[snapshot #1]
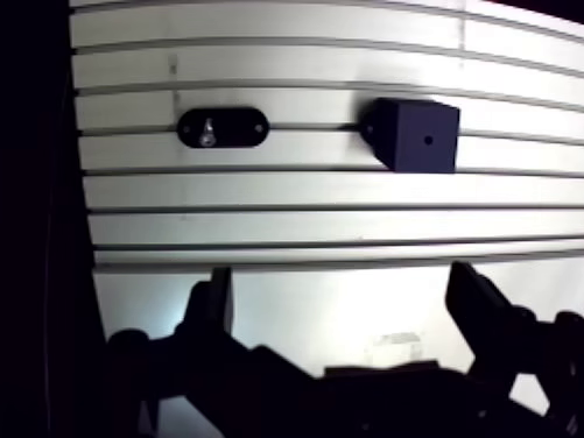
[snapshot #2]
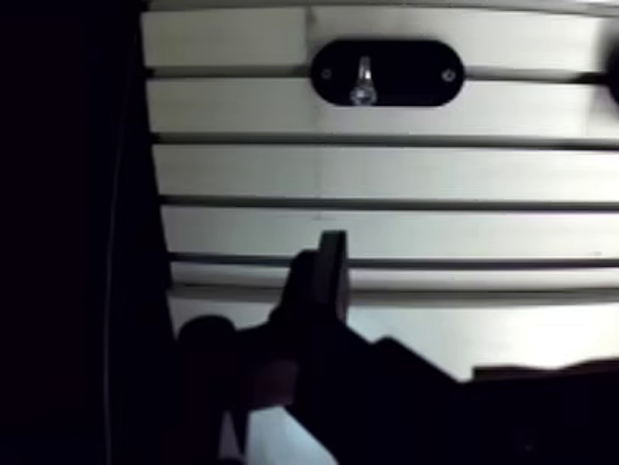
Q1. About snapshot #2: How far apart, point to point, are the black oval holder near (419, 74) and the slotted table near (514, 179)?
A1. 4.3in

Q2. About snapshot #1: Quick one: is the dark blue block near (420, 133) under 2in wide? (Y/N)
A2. N

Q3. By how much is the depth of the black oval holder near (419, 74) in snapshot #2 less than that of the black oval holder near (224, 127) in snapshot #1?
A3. 3.6in

